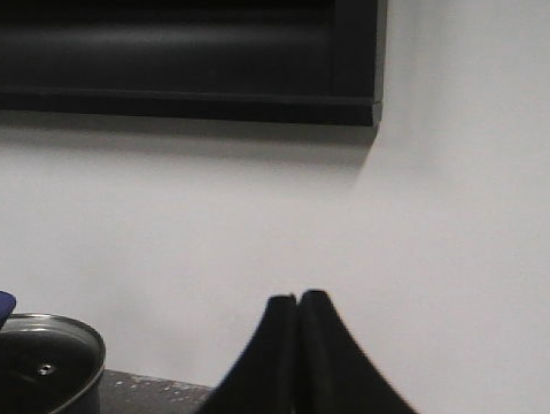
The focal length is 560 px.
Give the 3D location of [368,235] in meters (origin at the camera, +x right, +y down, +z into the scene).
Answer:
(0.093, 0.028, 0.557)

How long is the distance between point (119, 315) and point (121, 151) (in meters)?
0.191

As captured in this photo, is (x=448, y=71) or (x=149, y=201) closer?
(x=448, y=71)

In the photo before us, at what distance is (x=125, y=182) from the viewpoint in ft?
2.081

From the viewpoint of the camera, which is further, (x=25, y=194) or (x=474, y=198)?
(x=25, y=194)

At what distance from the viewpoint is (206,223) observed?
2.005 ft

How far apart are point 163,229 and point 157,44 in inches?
7.80

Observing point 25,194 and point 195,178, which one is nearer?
point 195,178

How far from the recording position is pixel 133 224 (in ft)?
2.097

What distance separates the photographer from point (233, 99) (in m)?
0.510

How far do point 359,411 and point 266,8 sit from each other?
50.1 cm

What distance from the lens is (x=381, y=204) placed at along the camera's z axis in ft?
1.791

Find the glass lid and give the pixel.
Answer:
(17, 360)

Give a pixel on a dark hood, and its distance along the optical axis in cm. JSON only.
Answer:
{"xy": [152, 32], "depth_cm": 56.1}

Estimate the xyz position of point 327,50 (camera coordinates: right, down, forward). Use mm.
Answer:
(48, -141, 500)

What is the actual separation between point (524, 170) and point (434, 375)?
0.721 feet

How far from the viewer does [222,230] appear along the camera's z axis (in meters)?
0.607

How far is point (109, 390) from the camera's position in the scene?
637 millimetres

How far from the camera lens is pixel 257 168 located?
1.913 feet
